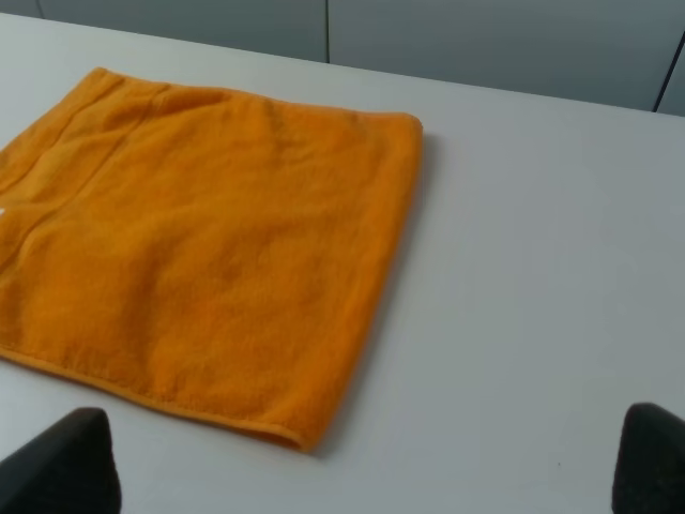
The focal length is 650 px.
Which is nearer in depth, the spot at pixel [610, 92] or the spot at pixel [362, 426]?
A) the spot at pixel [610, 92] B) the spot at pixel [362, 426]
B

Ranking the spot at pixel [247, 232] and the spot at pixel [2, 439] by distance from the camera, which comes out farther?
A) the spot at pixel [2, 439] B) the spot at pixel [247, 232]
B

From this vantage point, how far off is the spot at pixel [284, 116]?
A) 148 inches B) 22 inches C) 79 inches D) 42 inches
B

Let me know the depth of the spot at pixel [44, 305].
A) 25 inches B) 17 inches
B

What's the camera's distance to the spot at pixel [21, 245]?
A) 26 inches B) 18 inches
B

